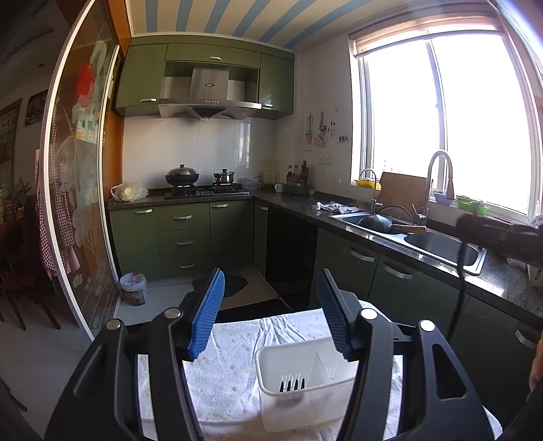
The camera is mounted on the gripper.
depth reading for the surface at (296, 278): 133 cm
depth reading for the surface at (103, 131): 111 cm
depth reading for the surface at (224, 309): 149 cm
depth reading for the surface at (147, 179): 185 cm
